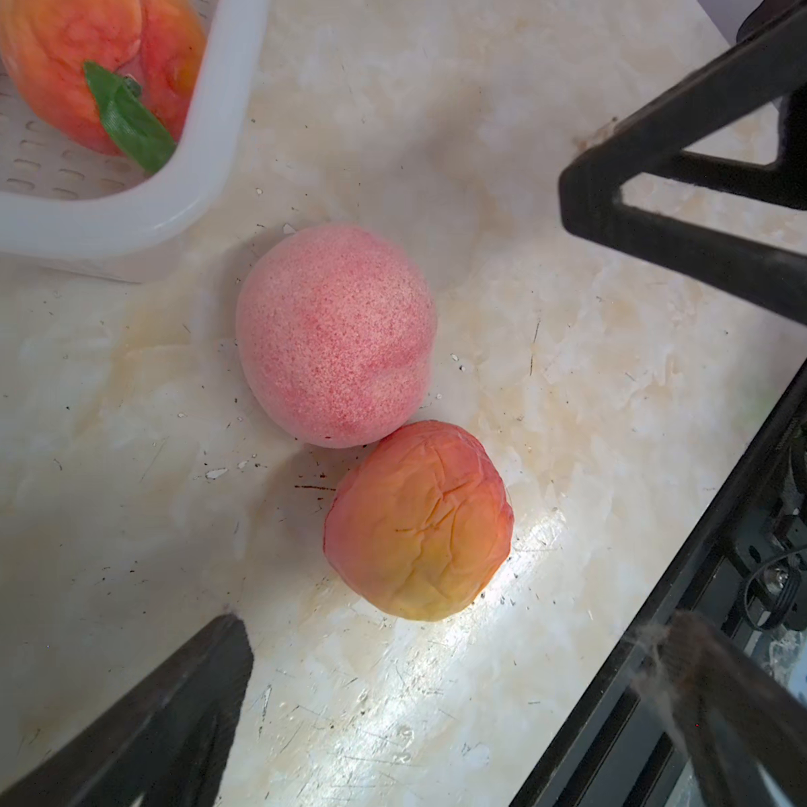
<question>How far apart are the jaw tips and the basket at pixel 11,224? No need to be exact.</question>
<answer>5 inches away.</answer>
